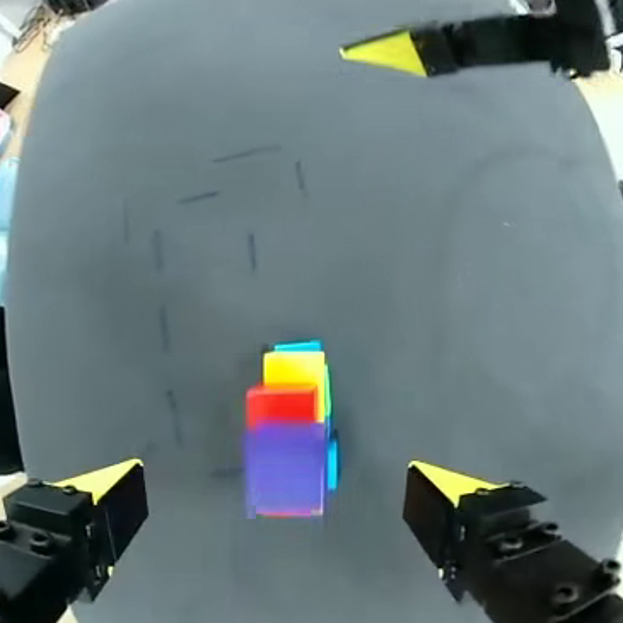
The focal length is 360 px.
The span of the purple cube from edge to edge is 0.036 m.
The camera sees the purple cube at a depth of 0.155 m.
